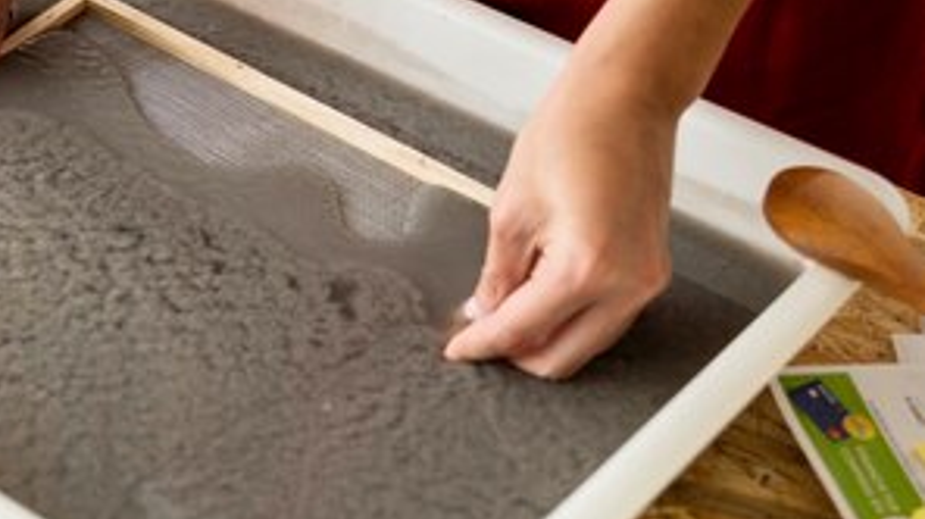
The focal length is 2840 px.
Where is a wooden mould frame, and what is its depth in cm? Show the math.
Location: (232, 79)
Edge pixels: (39, 17), (489, 192)
Apparent span = √((489 - 39)² + (192 - 17)²) = 483 px
Actual span ≈ 20.2 cm
Distance = focal length · actual span / apparent span = 2840 · 20.2 / 483 = 118.8 cm
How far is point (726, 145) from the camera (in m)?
1.143
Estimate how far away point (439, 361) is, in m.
1.051
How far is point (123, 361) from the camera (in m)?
1.037
